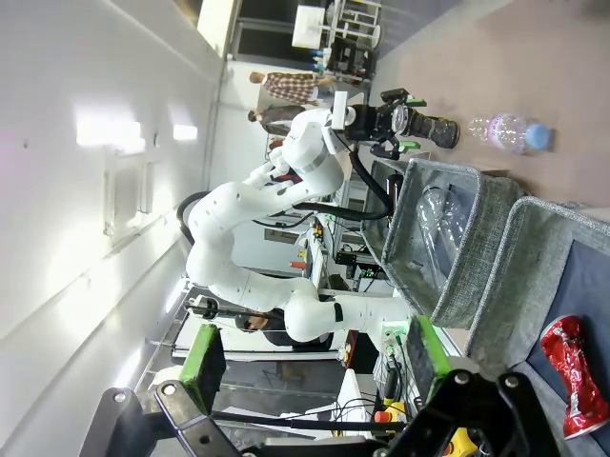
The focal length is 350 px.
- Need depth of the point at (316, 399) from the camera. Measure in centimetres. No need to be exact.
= 334
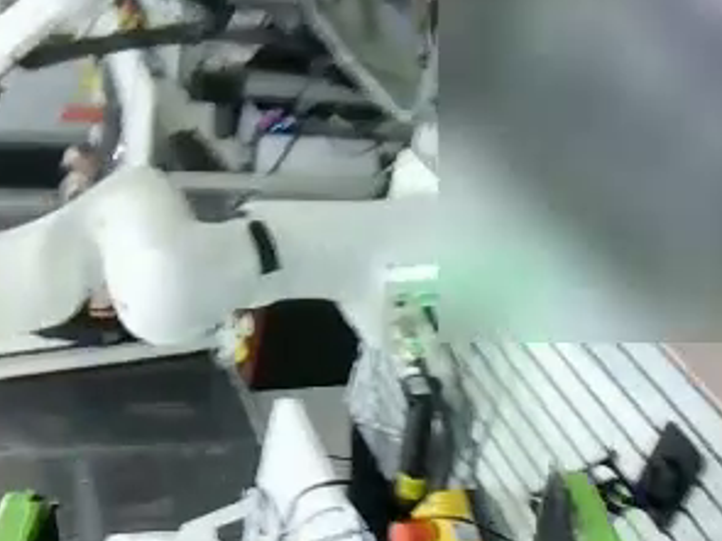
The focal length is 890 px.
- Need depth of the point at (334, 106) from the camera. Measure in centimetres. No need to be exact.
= 234
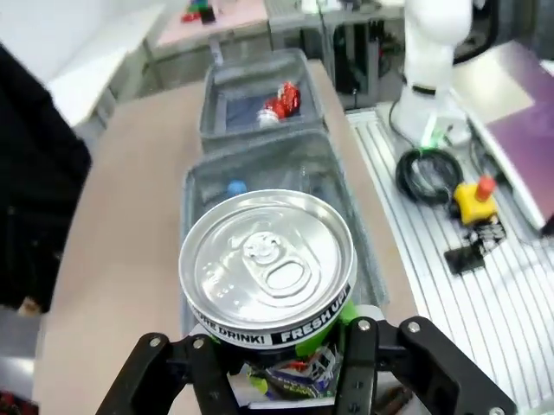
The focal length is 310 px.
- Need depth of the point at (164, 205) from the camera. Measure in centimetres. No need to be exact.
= 54
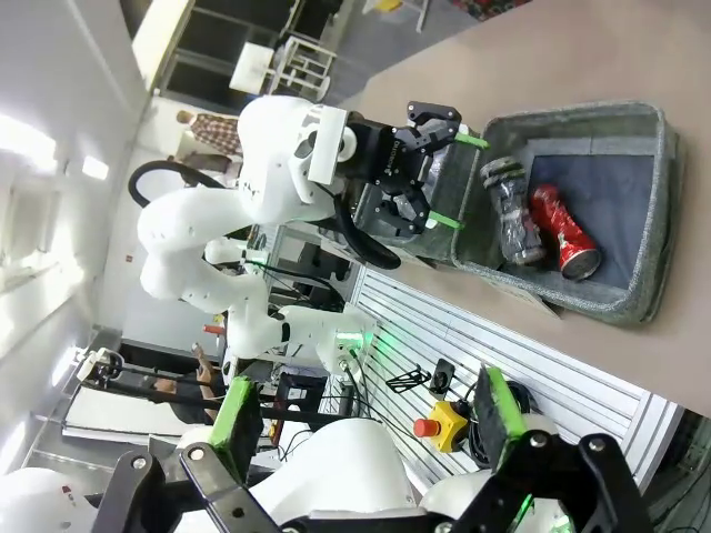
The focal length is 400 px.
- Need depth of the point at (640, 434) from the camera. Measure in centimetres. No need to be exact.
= 42
